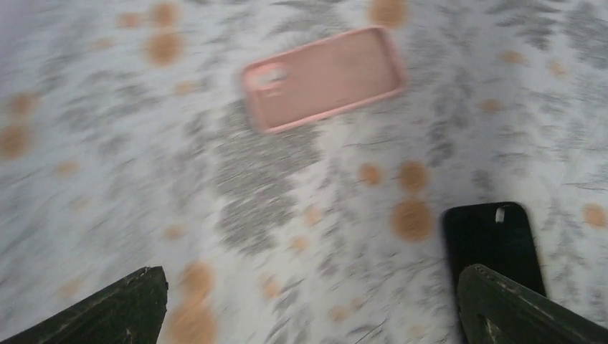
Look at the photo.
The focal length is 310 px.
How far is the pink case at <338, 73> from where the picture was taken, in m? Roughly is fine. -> roughly 0.31 metres
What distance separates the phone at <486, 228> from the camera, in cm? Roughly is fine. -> roughly 27 centimetres
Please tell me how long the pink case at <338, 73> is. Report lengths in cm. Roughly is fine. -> roughly 16 centimetres
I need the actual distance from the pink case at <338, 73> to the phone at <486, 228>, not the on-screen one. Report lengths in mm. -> roughly 198 millimetres
